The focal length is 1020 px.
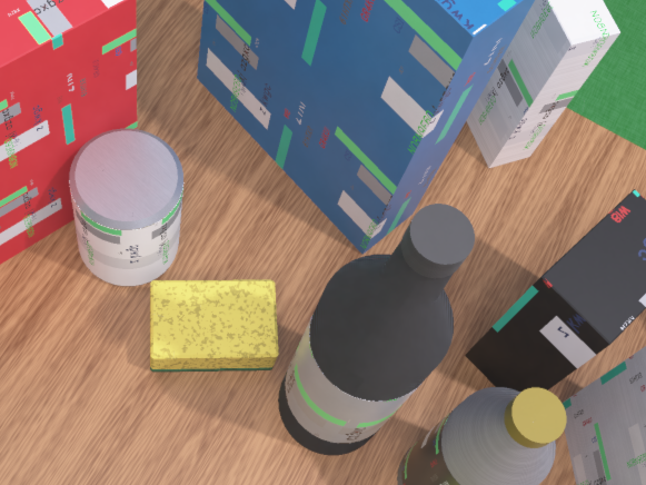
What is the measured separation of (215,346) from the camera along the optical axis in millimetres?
702

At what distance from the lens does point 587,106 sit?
167.6 cm

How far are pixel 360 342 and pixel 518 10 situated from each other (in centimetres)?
19.5

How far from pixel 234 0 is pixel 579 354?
12.83 inches

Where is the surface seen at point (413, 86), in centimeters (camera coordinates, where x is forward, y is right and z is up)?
(59.4, 5.2, 9.0)

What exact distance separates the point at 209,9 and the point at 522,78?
0.231 meters

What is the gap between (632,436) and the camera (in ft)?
2.154

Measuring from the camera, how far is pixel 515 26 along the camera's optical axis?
57.1 centimetres

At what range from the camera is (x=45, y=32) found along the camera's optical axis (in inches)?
21.66

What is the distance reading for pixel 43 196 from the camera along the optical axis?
69.4cm

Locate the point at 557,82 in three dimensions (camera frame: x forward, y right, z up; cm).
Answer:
(72.5, 16.5, 11.2)

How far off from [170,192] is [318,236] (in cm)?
16.1

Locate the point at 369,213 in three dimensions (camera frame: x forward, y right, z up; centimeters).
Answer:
(73.4, 3.3, 2.1)

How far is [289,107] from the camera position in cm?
72.9

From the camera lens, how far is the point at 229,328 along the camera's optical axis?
708 millimetres

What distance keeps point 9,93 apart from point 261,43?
0.200 metres

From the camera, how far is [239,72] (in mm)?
758
